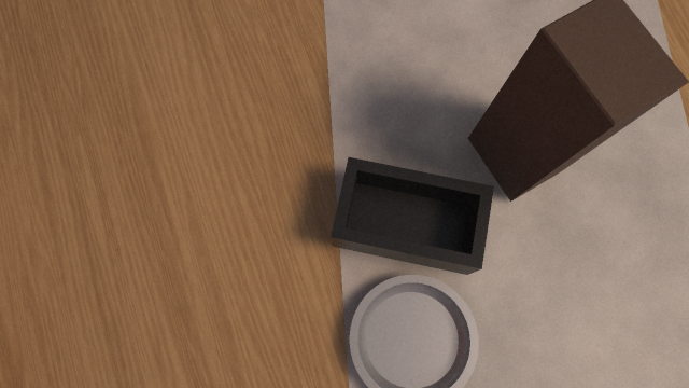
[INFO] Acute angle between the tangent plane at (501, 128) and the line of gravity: 0 degrees
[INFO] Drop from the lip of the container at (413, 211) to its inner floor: 28 mm
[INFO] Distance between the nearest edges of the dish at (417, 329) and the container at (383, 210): 7 mm
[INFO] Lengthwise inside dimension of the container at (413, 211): 71 mm
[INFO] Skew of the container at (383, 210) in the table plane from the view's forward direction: 78 degrees
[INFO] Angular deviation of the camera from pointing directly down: 14 degrees
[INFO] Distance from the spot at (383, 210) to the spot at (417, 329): 73 mm
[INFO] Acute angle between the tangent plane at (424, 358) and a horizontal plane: 0 degrees
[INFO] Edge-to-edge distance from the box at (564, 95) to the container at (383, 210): 17 mm
